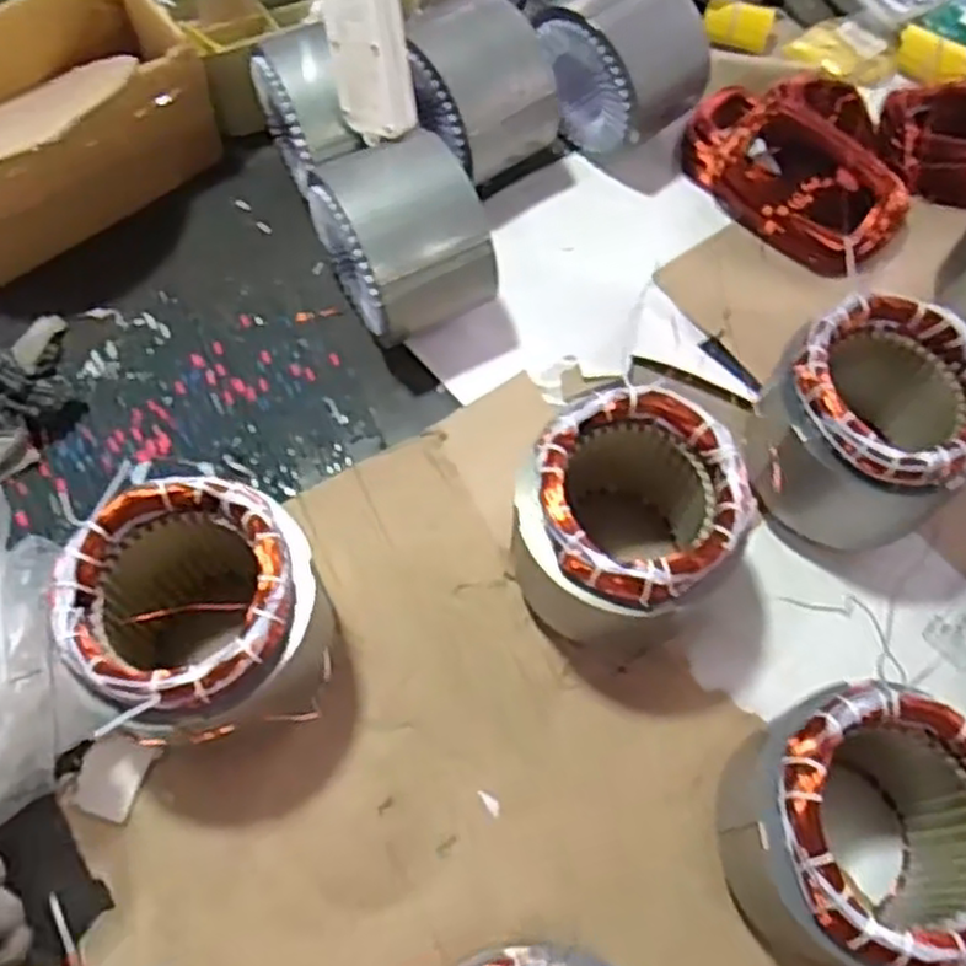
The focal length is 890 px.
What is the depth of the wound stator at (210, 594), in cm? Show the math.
Edges: (50, 613), (335, 613)
Real size ≈ 19.2 cm
Size in pixels = 335 − 50 = 285 px
Distance from the camera = focal length × real size / size in pixels = 890 × 19.2 / 285 = 60.0 cm
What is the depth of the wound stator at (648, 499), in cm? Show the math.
Edges: (633, 384), (633, 647)
Real size ≈ 18.9 cm
Size in pixels = 647 − 384 = 263 px
Distance from the camera = focal length × real size / size in pixels = 890 × 18.9 / 263 = 64.0 cm
